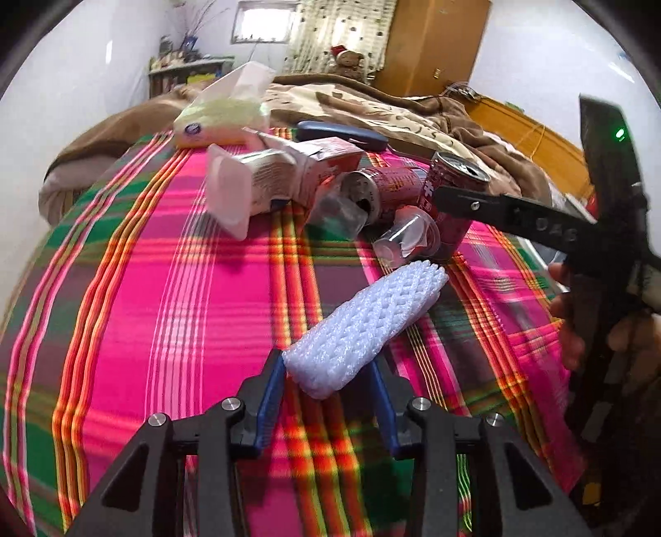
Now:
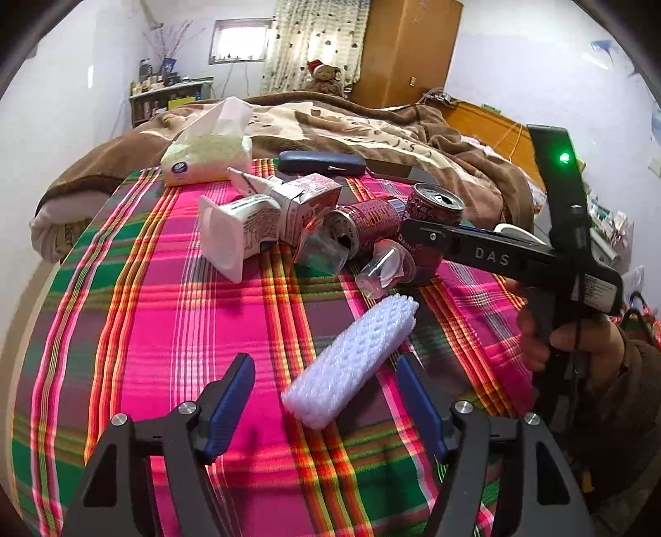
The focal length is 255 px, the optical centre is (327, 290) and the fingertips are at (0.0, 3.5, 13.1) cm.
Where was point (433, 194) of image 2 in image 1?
[457, 164]
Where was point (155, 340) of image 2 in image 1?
[144, 296]
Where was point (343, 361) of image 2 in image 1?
[358, 324]
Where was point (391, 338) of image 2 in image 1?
[417, 308]
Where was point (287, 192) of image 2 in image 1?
[304, 149]
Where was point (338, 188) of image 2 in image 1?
[359, 153]
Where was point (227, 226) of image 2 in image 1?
[236, 176]
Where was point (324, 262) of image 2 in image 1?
[340, 226]
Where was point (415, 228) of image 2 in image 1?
[451, 194]
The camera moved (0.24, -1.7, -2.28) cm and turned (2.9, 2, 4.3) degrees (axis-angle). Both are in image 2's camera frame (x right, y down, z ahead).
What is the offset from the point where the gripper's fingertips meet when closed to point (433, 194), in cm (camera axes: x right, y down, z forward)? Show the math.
Same point in image 1: (457, 164)
Lens distortion: too large to triangulate
Estimated depth ≈ 19.3 cm
Right of the camera ≈ 9.0 cm
Down from the camera ≈ -8.2 cm
From the fingertips = (right, down, depth) − fingertips = (9.0, -8.2, 19.3) − (0.0, 3.5, 13.1) = (9.0, -11.7, 6.2) cm
If I closed now, would that point be between the fingertips? no
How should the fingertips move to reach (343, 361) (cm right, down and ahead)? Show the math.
Same point in image 1: (358, 324)
Lens distortion: small
With the camera's turn undone = (358, 324) rotated by (-2.9, -2, -4.3) degrees = (352, 335)
Disparity in y = 335 − 361 = -26 px
Pixels from centre = 335 − 290 = 45 px
Depth = (focal length × move down − pixels from centre × move ahead) ÷ disparity = (255 × (-1.7) − 45 × (-2.28)) ÷ (-26) = (-433.5 − (-102.6)) ÷ (-26) = -330.9 ÷ (-26) = 12.7 cm
Right of the camera = (x − centre x) × depth ÷ focal length = (343 − 327) × 12.7 ÷ 255 = 0.8 cm
Down from the camera = (y − centre y) × depth ÷ focal length = (361 − 290) × 12.7 ÷ 255 = 3.5 cm
From the fingertips = (right, down, depth) − fingertips = (0.8, 3.5, 12.7) − (0.0, 3.5, 13.1) = (0.8, 0.0, -0.4) cm
If I closed now, would that point be between the fingertips? yes
